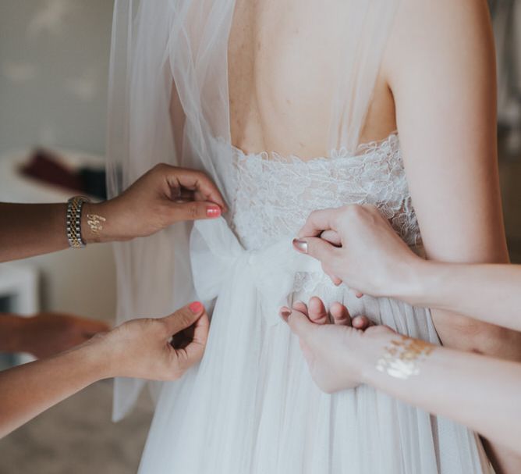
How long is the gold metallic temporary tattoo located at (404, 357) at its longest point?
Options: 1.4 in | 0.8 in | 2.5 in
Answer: 2.5 in
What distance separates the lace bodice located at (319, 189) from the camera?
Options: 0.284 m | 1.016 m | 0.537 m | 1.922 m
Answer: 1.016 m
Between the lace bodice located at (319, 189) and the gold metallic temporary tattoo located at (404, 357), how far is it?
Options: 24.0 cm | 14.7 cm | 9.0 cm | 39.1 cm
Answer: 24.0 cm
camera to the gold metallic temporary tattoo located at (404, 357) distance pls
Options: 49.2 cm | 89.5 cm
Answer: 89.5 cm
